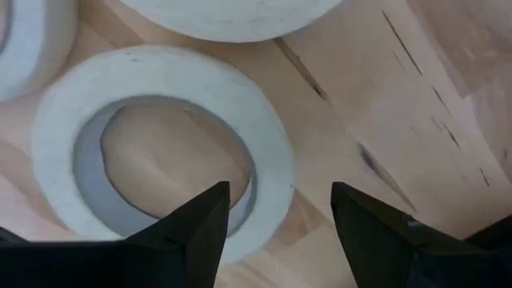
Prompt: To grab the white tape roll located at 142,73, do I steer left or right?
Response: I'd say left.

